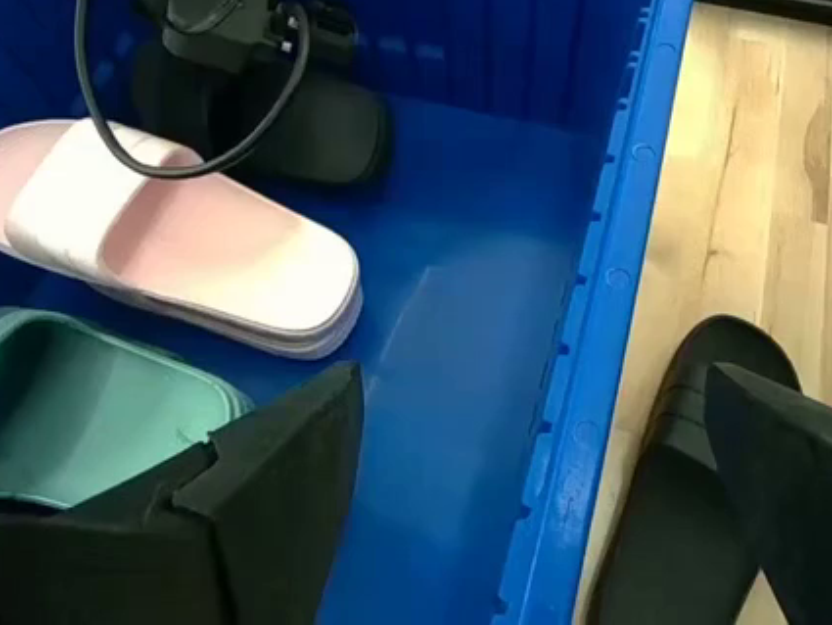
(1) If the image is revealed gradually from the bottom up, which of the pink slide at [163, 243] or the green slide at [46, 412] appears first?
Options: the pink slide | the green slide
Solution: the green slide
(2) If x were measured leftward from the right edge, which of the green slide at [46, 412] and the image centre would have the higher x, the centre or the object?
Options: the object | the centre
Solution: the object
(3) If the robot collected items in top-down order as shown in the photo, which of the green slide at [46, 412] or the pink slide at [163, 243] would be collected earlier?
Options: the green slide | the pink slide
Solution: the pink slide
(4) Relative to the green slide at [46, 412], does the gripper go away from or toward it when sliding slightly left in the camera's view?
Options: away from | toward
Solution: toward
